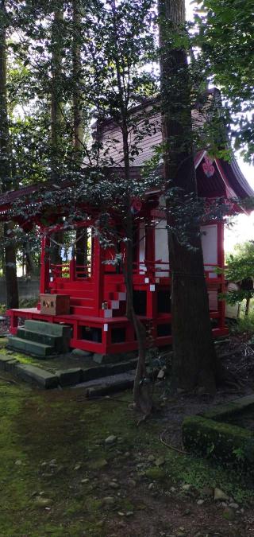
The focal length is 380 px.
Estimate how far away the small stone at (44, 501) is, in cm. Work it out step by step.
Opposite edges: (34, 500), (51, 504)
Real span ≈ 12.2 cm
Apparent span = √((51 − 34)² + (504 − 500)²) = 17 px
Depth = focal length × real span / apparent span = 380 × 12.2 / 17 = 272.7 cm
